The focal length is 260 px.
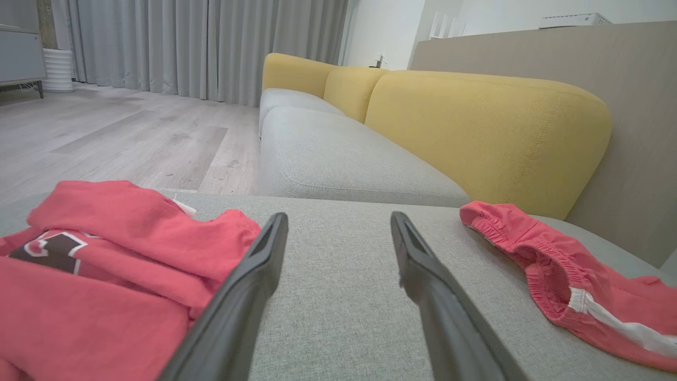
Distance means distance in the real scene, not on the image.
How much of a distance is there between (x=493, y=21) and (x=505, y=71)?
636mm

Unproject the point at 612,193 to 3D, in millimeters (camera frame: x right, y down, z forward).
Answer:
(790, -25, 704)

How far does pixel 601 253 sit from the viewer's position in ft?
1.47

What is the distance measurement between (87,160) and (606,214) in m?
2.03

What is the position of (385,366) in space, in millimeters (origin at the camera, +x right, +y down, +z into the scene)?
(34, 119, 184)

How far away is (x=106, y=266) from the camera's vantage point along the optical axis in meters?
0.15

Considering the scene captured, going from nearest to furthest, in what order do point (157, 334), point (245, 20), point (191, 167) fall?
point (157, 334), point (191, 167), point (245, 20)

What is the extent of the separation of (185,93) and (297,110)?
2567mm

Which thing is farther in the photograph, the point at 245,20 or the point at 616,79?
the point at 245,20

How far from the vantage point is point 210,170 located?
1.32 meters

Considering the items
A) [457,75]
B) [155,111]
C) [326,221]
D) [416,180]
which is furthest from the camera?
[155,111]

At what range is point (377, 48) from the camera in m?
2.24

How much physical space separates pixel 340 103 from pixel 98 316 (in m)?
2.12

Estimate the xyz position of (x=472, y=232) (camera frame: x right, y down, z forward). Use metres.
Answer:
(0.211, 0.048, 0.404)

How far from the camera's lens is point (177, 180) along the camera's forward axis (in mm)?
1171

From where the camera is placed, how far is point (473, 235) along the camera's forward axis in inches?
15.67

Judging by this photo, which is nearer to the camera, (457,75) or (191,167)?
(457,75)

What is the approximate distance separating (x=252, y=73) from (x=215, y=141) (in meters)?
1.88

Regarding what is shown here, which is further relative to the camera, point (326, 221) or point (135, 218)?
point (326, 221)

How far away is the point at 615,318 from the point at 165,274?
379 millimetres

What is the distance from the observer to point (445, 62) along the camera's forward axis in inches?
56.25

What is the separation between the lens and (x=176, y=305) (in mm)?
157

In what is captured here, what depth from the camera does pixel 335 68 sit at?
2.54 m
